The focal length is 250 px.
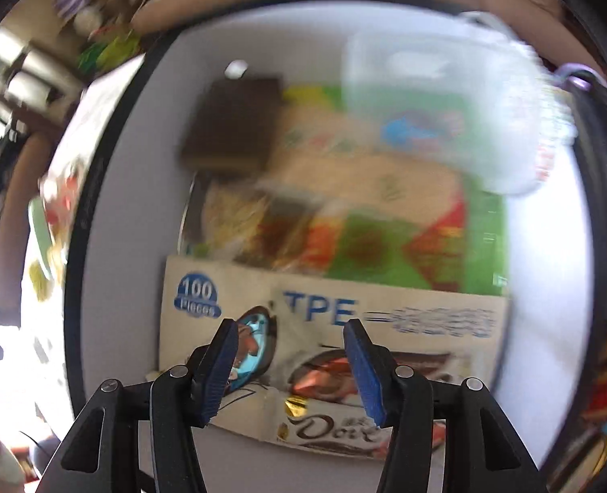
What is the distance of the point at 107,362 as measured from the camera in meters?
0.12

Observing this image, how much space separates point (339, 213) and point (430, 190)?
0.260 feet

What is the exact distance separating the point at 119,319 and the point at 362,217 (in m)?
0.20

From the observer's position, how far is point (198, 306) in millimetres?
174

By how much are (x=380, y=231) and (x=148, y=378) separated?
0.743 ft

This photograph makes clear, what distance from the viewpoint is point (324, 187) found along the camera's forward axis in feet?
0.66

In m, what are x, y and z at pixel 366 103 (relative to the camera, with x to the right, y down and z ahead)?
(0.061, -0.136, 0.203)

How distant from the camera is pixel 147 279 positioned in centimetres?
17.2

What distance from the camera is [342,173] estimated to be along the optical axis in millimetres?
199

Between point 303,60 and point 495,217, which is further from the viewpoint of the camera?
point 303,60

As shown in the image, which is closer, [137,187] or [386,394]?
[386,394]

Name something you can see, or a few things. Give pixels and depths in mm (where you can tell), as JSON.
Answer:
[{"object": "Dove bar", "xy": [336, 428]}, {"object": "flat white TPE pack", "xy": [377, 309], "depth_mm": 148}, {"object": "teal-ended chocolate wrapper", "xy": [252, 345], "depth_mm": 159}]

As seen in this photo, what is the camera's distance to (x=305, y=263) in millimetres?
190

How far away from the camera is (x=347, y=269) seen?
0.18 meters

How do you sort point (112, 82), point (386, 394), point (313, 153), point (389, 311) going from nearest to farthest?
point (386, 394) → point (389, 311) → point (313, 153) → point (112, 82)

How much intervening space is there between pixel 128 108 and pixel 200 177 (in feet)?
0.34

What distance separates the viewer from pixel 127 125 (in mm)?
132

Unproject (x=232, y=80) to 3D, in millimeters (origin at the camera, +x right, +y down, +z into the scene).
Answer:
(-70, -175, 210)
